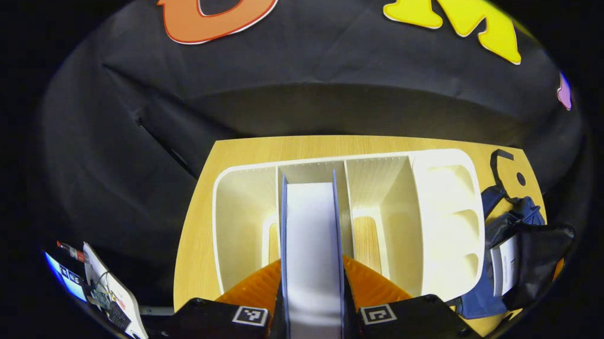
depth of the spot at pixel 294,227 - 0.119 meters.
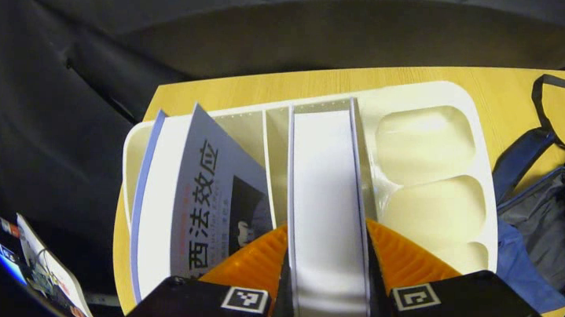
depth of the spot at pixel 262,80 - 0.464 meters.
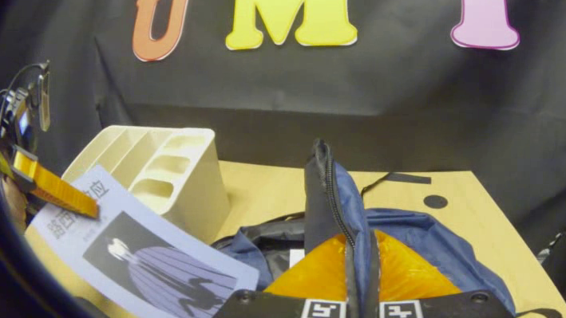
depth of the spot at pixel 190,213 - 0.408 meters.
